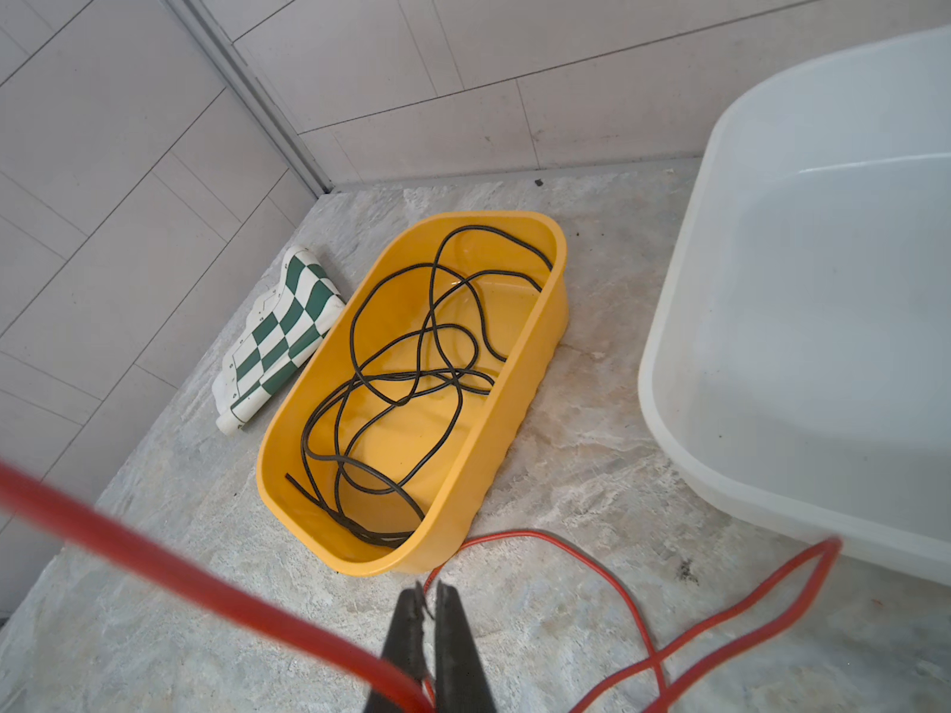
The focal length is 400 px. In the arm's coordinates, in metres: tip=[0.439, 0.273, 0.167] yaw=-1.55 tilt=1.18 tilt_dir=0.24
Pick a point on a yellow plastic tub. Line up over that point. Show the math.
Yellow plastic tub: pixel (450, 483)
Spot straight below the gripper: (566, 665)
Offset right in the image ≈ -0.029 m
Offset up in the image ≈ 0.069 m
Image right, in the arm's axes = (cos(yaw), sin(yaw)) = (cos(-1.55), sin(-1.55)) = (0.021, -1.000)
Image up, in the arm's axes = (-sin(yaw), cos(yaw)) = (1.000, 0.021)
Move = offset right × image right + offset up × image up = -0.029 × (0.021, -1.000) + 0.069 × (1.000, 0.021) = (0.068, 0.030) m
New position = tip + move = (0.439, 0.273) + (0.068, 0.030) = (0.507, 0.303) m
Length of the move = √(0.068² + 0.030²) = 0.074 m
Lined up already (within 0.02 m)? 0.074 ≥ 0.02, so no
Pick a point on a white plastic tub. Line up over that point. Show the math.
White plastic tub: pixel (830, 377)
Spot straight below the gripper: (566, 665)
Offset right in the image ≈ 0.156 m
Offset up in the image ≈ 0.106 m
Image right, in the arm's axes = (cos(yaw), sin(yaw)) = (cos(-1.55), sin(-1.55)) = (0.021, -1.000)
Image up, in the arm's axes = (-sin(yaw), cos(yaw)) = (1.000, 0.021)
Move = offset right × image right + offset up × image up = 0.156 × (0.021, -1.000) + 0.106 × (1.000, 0.021) = (0.109, -0.154) m
New position = tip + move = (0.439, 0.273) + (0.109, -0.154) = (0.548, 0.119) m
Length of the move = √(0.109² + (-0.154)²) = 0.189 m
Lined up already (within 0.02 m)? 0.189 ≥ 0.02, so no
